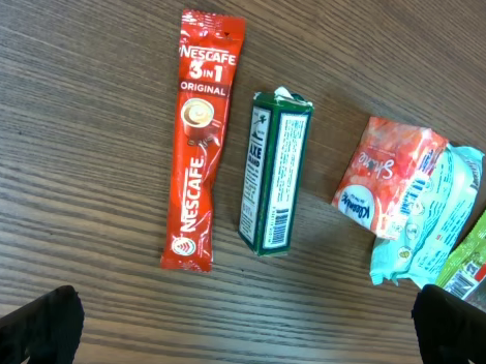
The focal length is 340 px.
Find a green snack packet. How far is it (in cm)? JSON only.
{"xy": [282, 111], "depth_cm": 18.1}
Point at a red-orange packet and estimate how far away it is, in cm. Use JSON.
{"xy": [211, 32], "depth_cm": 17.8}
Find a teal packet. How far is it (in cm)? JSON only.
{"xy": [408, 256], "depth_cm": 26.1}
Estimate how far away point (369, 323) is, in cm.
32.8
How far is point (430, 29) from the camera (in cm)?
24.0
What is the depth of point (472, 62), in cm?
26.4
